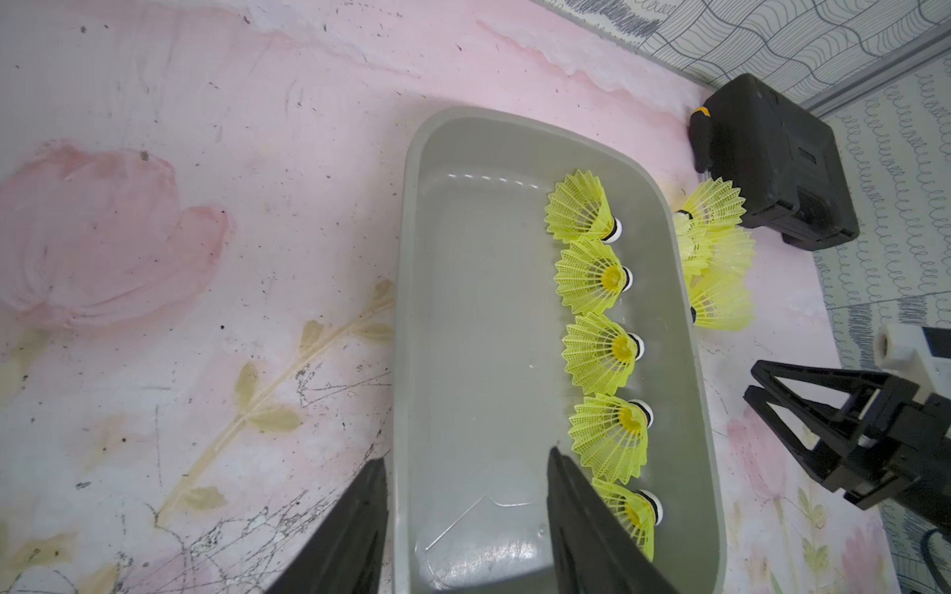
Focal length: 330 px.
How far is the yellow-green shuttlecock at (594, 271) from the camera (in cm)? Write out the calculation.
Actual size ≈ 5.8 cm
Opposite edges: (562, 298), (614, 255)
Size in pixels = √((614 − 562)² + (298 − 255)²) = 67 px
Distance from the camera = focal length × actual size ÷ size in pixels = 330 × 5.8 ÷ 67 = 28.6 cm
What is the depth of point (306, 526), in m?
0.20
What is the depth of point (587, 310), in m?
0.30
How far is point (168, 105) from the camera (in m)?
0.22
